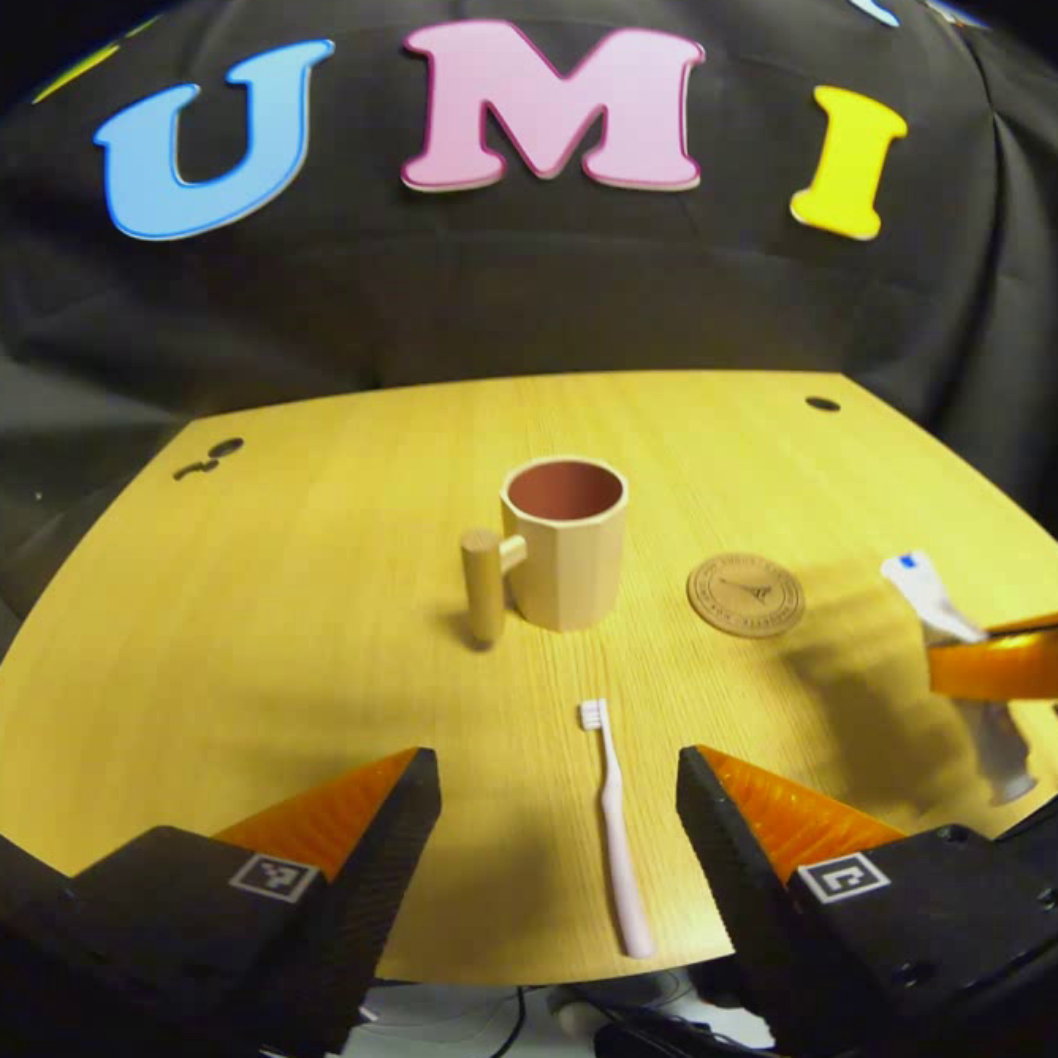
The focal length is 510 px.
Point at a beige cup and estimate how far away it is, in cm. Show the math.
Position in the image: (551, 558)
Endpoints: (462, 557), (621, 538)
Size in pixels = sqrt((621 - 462)^2 + (557 - 538)^2) = 160 px
Actual size: about 9.2 cm
Depth = focal length * actual size / size in pixels = 510 * 9.2 / 160 = 29.3 cm
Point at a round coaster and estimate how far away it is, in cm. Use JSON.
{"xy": [742, 586], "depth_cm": 36.1}
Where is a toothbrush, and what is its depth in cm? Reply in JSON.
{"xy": [594, 713], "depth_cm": 27.2}
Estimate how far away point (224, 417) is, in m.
0.61
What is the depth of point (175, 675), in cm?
27.7
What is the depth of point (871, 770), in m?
0.23
